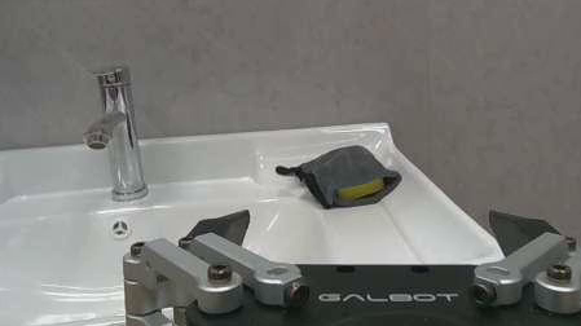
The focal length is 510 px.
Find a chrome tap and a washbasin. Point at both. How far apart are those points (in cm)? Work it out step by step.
Chrome tap: at (111, 132), depth ≈ 64.0 cm
Washbasin: at (34, 236), depth ≈ 66.7 cm
Gap in the image plane ≈ 18.2 cm
Depth gap = 66.7 - 64.0 = 2.7 cm
Distance = √(gap in the image plane² + depth gap²) = √(18.2² + 2.7²) = 18.4 cm
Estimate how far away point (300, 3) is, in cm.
80.7
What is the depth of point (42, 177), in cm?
75.2
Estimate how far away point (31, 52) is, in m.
0.753
